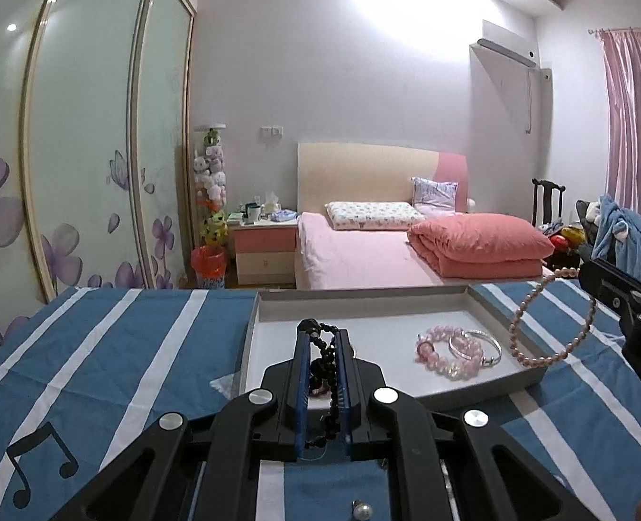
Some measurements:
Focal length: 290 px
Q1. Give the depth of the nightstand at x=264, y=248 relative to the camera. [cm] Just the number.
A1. 206.6

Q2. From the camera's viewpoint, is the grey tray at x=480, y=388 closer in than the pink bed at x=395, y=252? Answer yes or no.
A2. Yes.

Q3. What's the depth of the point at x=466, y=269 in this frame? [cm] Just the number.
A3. 125.0

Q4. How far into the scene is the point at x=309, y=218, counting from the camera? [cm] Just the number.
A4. 216.5

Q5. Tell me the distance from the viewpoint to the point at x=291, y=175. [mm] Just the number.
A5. 2261

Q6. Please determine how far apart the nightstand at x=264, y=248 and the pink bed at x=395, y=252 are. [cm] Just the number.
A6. 94.9

